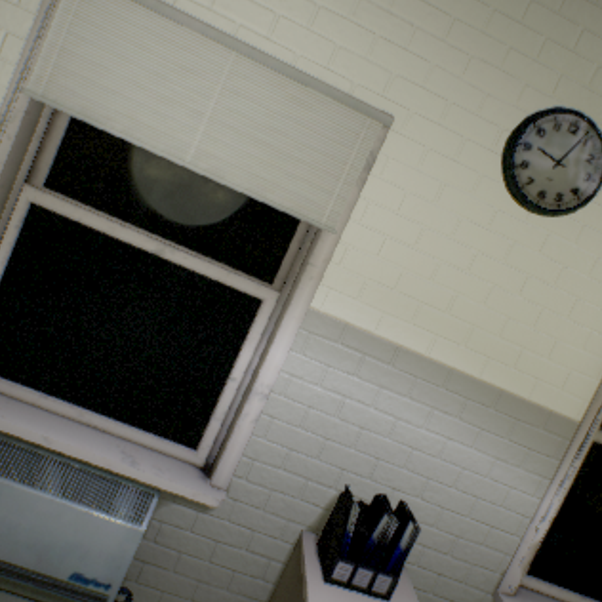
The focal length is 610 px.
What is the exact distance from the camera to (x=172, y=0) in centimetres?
232

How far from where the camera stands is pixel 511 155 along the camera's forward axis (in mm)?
2395

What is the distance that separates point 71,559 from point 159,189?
5.05 feet

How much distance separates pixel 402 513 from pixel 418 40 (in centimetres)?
191

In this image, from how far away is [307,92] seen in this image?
2.34 meters

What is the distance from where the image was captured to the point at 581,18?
239 centimetres

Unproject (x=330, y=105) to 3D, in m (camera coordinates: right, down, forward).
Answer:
(0.12, -0.76, 2.35)

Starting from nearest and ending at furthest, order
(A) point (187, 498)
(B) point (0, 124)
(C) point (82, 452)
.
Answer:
(B) point (0, 124), (C) point (82, 452), (A) point (187, 498)

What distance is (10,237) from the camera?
2.55 metres

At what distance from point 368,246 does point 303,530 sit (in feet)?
4.13

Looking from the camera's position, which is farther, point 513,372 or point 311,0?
point 513,372

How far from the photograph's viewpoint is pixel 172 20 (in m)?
2.26

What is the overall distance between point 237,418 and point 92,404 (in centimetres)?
63

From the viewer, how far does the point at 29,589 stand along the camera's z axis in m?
2.67

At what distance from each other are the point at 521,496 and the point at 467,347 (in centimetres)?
75

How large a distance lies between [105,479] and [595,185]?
236 centimetres

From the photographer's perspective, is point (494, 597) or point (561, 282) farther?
point (494, 597)

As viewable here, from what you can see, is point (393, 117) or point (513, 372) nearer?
point (393, 117)

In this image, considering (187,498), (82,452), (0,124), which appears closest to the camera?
(0,124)

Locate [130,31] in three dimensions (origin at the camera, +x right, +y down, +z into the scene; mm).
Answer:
(-620, -996, 2277)

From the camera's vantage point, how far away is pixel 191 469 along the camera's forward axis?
2694mm

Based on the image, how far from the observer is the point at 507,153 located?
2409mm

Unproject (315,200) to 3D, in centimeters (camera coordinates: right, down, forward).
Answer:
(6, -40, 241)
